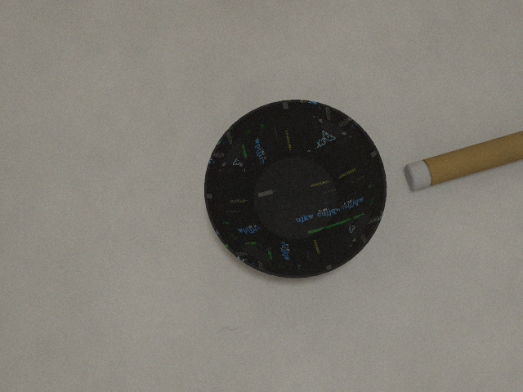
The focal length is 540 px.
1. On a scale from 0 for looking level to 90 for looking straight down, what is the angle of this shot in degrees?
79
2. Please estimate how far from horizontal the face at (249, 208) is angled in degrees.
50
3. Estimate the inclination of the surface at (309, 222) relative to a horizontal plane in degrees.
0
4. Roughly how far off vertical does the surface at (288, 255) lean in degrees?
37
